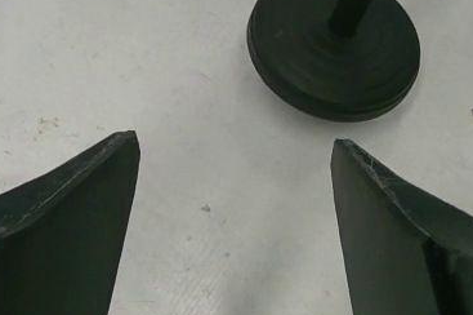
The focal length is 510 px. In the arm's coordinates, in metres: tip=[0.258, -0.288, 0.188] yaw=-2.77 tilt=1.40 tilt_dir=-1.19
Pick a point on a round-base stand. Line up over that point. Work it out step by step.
Round-base stand: pixel (330, 76)
Spot straight below the gripper: (251, 264)
Offset right in the image ≈ 0.047 m
Offset up in the image ≈ 0.095 m
Image right, in the arm's axes = (cos(yaw), sin(yaw)) = (cos(-2.77), sin(-2.77)) = (-0.932, -0.363)
Image up, in the arm's axes = (-sin(yaw), cos(yaw)) = (0.363, -0.932)
Move = offset right × image right + offset up × image up = 0.047 × (-0.932, -0.363) + 0.095 × (0.363, -0.932) = (-0.009, -0.106) m
Goal = tip + move = (0.258, -0.288) + (-0.009, -0.106) = (0.249, -0.394) m
Distance to move = √((-0.009)² + (-0.106)²) = 0.106 m
Already lined up (within 0.02 m)? 0.106 ≥ 0.02, so no
